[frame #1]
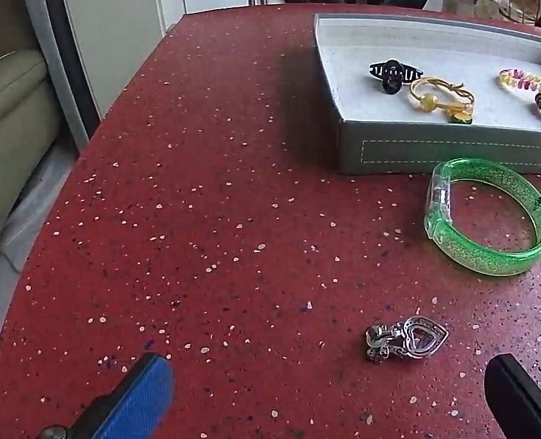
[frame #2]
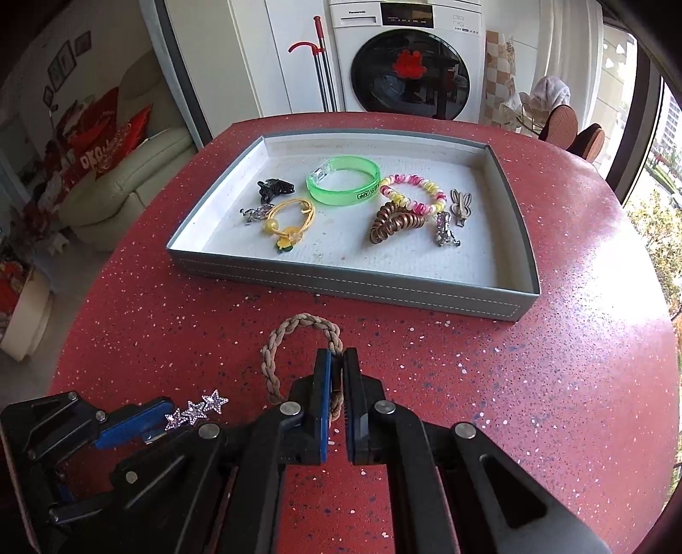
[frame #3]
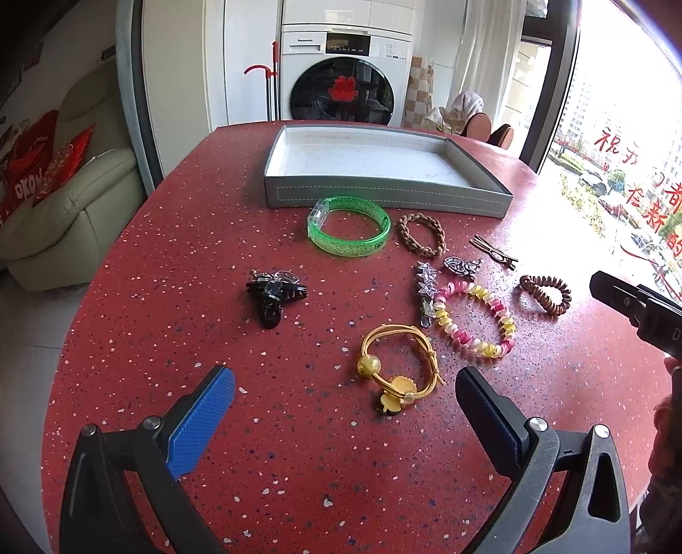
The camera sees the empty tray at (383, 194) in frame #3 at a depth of 0.250 meters.
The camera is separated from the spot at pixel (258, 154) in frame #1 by 0.233 meters.
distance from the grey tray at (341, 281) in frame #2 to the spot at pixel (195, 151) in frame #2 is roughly 1.224 meters
